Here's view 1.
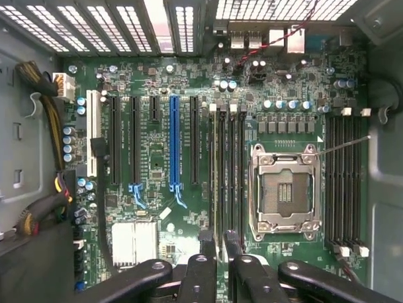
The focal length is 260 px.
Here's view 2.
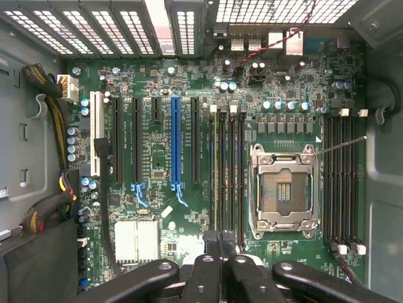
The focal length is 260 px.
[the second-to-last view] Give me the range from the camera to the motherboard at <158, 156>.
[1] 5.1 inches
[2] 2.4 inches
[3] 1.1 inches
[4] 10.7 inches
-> [4] 10.7 inches
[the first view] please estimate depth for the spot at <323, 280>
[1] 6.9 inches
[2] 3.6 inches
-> [2] 3.6 inches
